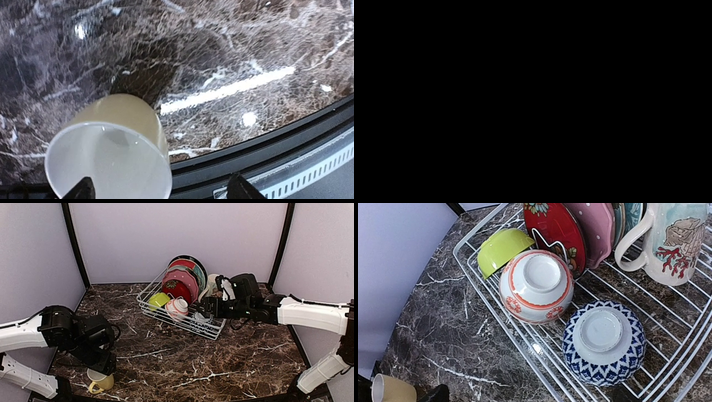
**Question:** Could you work out how far sideways the hand needs to shift to line up with the yellow mug seen at 114,155?
**Answer:** left by 4.5 centimetres

**Question:** The yellow mug seen at 114,155 — how far ahead of the fingertips along the approach axis?
**Answer:** 8.3 centimetres

